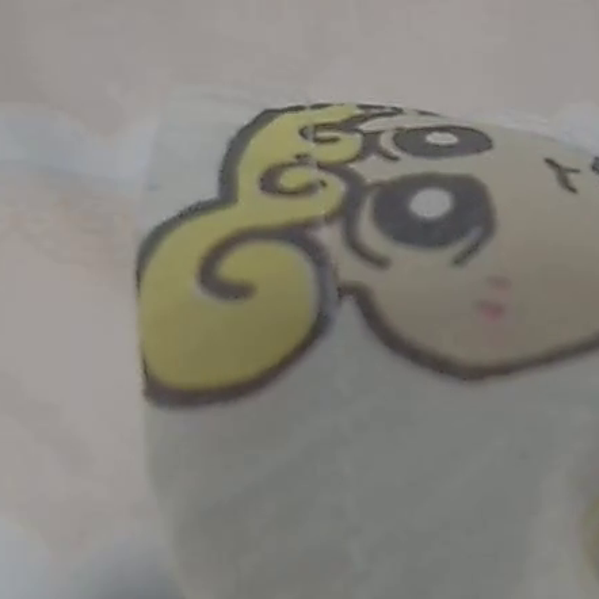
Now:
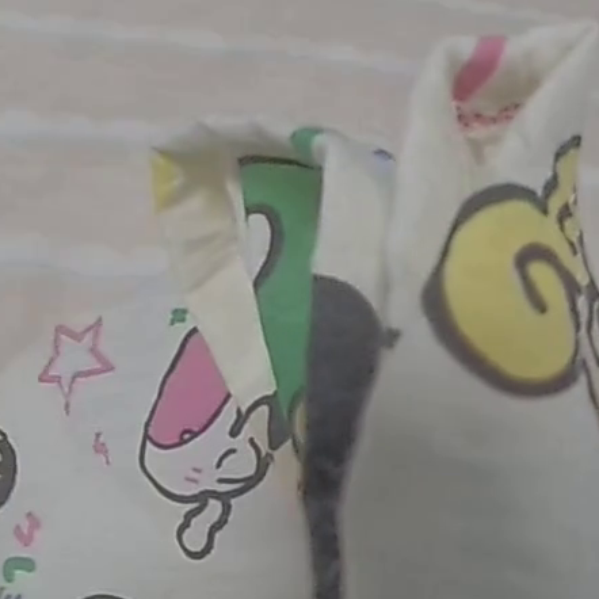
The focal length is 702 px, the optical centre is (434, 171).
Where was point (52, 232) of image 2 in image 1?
out of view
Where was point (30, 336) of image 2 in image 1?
[583, 28]
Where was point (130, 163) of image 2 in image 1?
out of view
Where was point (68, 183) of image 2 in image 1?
out of view
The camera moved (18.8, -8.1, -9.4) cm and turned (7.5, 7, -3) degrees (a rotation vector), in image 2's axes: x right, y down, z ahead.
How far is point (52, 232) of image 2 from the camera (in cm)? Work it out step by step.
In image 1: out of view, so can't triangulate
Depth ≈ 30.2 cm
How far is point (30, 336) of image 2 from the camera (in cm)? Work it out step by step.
In image 1: (583, 28)
Lens distortion: too large to triangulate
Depth ≈ 26.9 cm
